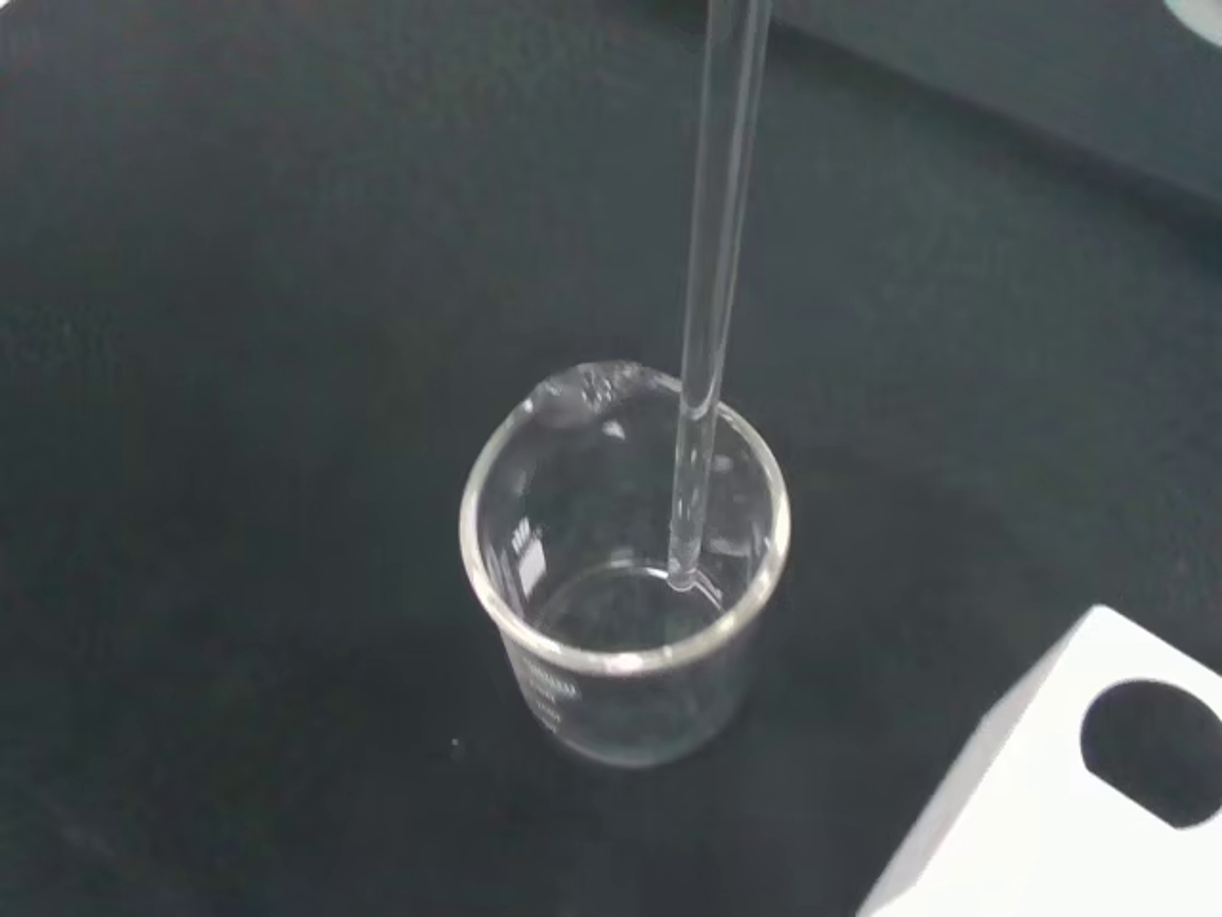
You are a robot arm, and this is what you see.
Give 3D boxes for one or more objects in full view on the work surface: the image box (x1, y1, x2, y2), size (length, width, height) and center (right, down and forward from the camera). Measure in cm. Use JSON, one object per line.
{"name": "clear glass beaker", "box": [460, 363, 790, 768], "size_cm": [6.9, 6.7, 9.9], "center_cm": [0.3, 3.5, 28.6]}

